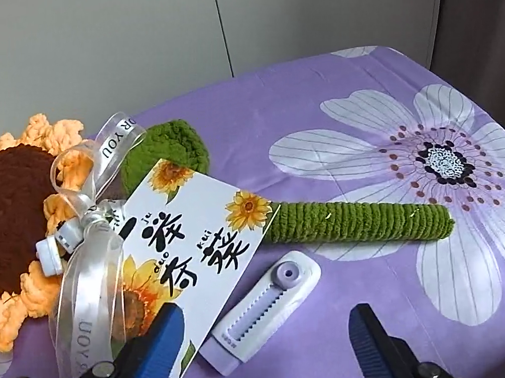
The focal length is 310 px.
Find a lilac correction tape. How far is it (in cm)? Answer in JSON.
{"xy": [264, 314], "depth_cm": 15.3}
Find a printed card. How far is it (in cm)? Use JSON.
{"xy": [189, 254], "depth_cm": 16.1}
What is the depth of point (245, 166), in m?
0.232
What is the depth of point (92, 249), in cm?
13.5
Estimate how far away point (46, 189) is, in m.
0.175
